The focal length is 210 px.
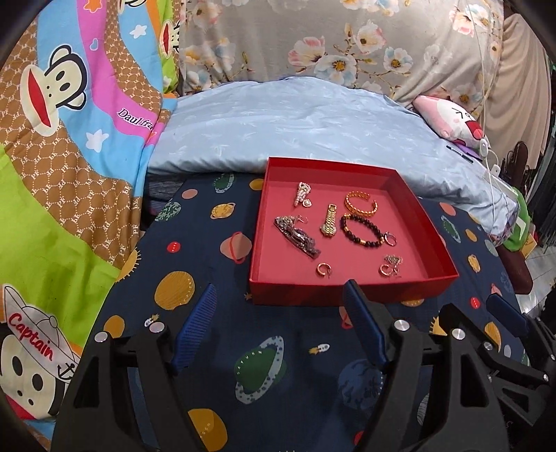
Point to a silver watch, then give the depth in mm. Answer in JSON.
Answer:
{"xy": [298, 237], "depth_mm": 270}

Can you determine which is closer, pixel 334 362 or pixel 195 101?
pixel 334 362

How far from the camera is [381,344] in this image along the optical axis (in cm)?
6.5

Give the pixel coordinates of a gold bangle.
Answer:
(361,204)

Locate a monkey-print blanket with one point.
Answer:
(69,139)

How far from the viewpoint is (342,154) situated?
1.309ft

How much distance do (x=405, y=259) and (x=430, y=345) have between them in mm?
234

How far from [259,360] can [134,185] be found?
0.351m

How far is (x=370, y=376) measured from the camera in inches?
6.15

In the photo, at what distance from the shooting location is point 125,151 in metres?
0.340

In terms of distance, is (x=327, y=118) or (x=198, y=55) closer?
(x=327, y=118)

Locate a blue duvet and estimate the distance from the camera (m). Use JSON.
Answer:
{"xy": [295, 125], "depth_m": 0.504}

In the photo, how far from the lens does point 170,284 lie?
0.224 metres

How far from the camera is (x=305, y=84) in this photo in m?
0.875

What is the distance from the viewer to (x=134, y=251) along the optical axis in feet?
0.843

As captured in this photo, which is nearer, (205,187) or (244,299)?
(244,299)

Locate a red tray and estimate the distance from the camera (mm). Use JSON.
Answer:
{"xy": [431, 226], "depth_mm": 245}

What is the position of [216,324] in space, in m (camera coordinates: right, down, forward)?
(-0.063, 0.100, 0.195)

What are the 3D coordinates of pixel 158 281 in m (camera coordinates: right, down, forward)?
(-0.145, 0.068, 0.225)

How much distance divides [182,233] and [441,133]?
3.419ft

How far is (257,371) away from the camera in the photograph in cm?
16.3

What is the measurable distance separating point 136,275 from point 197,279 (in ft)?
0.293

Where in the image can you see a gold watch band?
(328, 224)
